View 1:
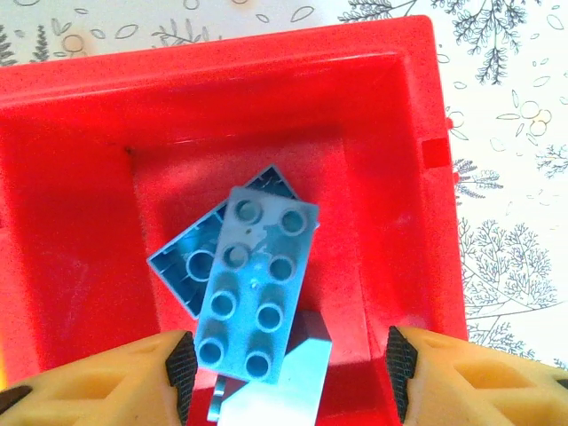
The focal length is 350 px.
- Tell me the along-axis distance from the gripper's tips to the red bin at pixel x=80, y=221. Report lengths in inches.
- 1.2 inches
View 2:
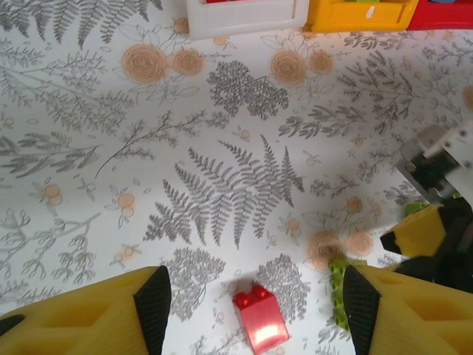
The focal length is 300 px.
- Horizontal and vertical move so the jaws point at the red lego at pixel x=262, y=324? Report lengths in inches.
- 0.3 inches right and 5.7 inches down
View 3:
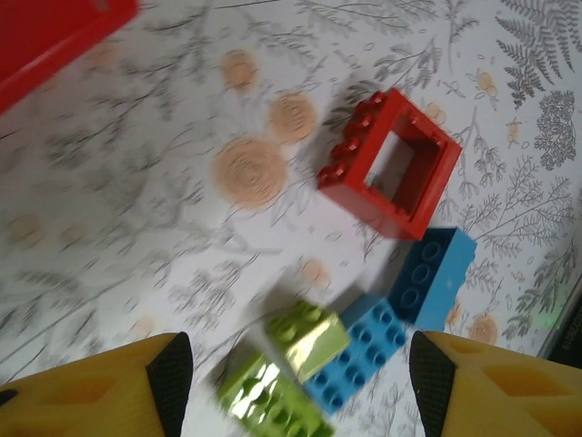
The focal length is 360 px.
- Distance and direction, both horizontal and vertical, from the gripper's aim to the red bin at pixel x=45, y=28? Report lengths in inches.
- 3.7 inches left and 3.1 inches up
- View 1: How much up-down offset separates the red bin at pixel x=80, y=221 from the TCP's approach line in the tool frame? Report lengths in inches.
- 0.9 inches up
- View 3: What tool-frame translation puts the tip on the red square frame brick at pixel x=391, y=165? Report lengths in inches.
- 2.4 inches right, 0.1 inches up and 5.9 inches forward
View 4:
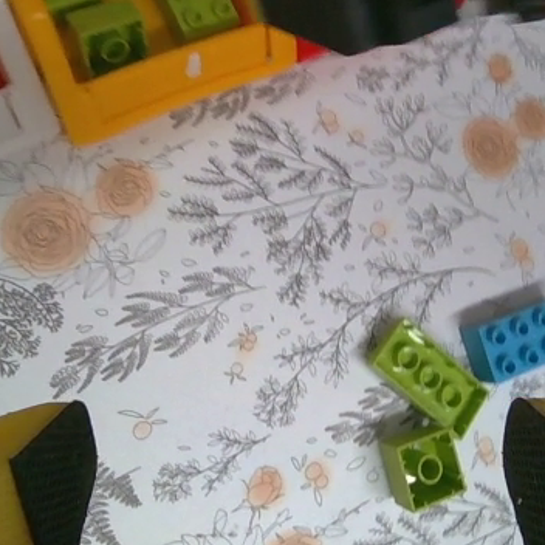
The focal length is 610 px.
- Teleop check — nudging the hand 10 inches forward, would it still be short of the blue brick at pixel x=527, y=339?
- no
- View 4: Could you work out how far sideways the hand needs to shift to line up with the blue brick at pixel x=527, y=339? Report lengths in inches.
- 5.1 inches right
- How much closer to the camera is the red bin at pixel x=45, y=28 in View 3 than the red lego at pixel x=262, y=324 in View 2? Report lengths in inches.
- 4.5 inches
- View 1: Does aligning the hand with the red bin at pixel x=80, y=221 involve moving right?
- no
